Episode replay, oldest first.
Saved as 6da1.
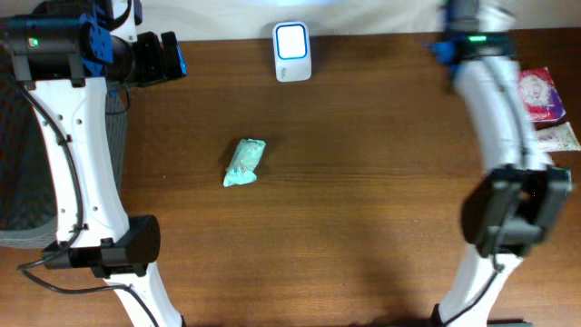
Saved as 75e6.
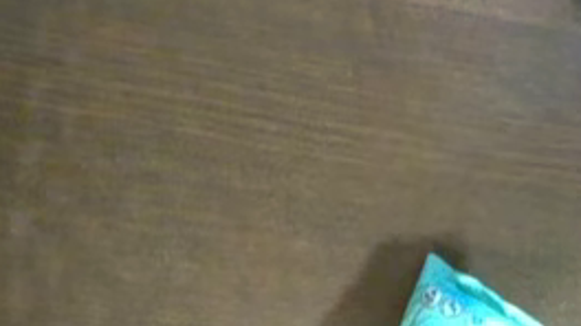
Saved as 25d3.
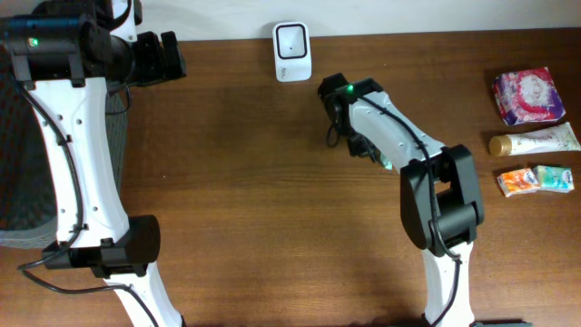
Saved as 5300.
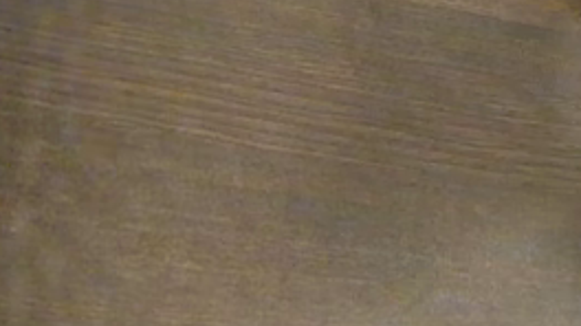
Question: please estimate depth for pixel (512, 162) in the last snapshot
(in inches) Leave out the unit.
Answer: 18

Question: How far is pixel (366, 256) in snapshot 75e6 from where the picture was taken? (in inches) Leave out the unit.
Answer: 17

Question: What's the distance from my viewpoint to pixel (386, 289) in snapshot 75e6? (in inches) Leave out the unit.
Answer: 17

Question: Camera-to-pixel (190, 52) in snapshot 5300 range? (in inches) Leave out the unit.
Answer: 17

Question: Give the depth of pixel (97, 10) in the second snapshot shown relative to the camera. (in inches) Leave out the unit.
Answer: 17

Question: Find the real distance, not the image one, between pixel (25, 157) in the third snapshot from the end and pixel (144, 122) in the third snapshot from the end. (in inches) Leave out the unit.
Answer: 3

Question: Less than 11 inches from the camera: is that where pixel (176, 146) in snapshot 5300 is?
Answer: No.

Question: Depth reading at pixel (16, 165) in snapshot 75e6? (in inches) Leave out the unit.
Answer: 17

